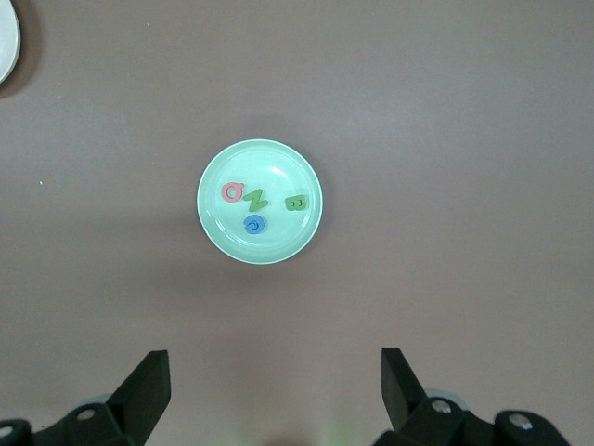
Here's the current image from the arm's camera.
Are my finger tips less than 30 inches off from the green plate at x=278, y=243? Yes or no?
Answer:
Yes
